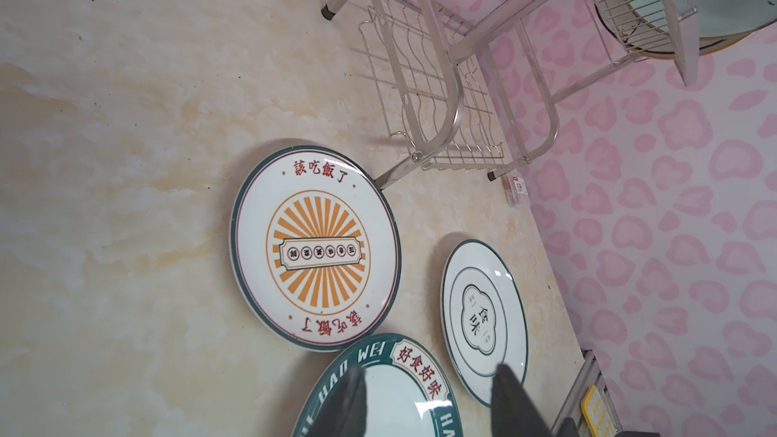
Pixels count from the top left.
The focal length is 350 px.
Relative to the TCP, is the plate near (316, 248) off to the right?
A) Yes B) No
B
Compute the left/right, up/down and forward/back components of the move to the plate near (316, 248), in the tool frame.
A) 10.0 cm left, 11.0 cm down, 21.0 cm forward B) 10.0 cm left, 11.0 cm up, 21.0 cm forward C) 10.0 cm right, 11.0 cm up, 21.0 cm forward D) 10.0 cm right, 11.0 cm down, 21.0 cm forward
A
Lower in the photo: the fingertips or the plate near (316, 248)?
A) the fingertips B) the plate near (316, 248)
A
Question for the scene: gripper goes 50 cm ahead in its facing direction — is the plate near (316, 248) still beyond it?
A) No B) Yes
A
